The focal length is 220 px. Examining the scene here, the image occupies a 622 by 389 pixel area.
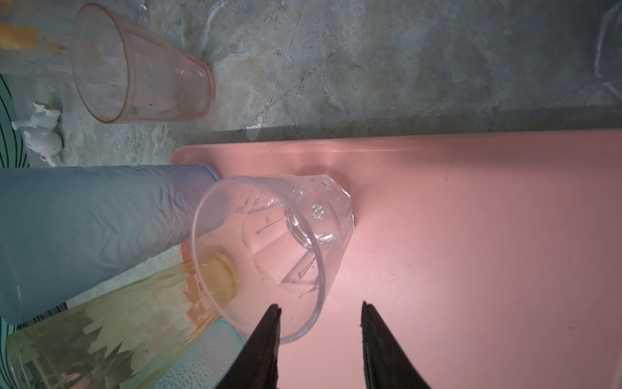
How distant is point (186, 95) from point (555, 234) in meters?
0.280

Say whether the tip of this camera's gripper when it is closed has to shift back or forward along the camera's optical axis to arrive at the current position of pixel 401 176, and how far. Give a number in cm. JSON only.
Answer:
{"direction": "forward", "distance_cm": 6.4}

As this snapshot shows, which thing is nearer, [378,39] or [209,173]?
[378,39]

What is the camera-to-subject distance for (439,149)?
0.146m

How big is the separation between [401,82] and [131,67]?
0.592 ft

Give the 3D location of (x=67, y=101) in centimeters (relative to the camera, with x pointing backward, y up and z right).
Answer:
(-33.2, 12.7, -38.3)

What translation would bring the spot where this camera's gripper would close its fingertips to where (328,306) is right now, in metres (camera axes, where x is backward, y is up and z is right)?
(-0.110, -0.050, 0.009)

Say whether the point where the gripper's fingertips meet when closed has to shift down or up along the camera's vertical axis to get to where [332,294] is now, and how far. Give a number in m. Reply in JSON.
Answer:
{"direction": "down", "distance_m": 0.037}

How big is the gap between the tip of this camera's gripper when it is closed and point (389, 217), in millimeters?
96

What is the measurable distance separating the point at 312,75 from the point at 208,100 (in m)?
0.108

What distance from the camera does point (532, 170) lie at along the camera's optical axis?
0.129 meters

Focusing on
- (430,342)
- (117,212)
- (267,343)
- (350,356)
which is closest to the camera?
(267,343)

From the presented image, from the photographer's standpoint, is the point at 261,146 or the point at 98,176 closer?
the point at 98,176

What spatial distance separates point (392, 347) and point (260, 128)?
18.5cm

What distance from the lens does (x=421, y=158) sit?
0.151 metres

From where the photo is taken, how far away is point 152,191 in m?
0.163

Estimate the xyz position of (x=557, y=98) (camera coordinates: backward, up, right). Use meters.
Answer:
(-0.122, 0.049, 0.133)

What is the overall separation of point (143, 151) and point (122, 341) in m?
0.216

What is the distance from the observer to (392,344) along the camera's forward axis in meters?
0.071

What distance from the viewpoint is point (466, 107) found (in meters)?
0.139

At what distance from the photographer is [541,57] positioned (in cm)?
12.2

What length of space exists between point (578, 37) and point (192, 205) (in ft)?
0.897

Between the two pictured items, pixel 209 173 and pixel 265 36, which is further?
pixel 209 173

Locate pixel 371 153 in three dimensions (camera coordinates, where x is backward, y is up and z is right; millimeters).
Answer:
(-164, 27, 39)

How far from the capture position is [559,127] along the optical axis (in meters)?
0.124

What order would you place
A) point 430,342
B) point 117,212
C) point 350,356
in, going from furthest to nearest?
point 350,356 > point 430,342 > point 117,212

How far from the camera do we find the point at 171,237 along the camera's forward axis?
0.178 m
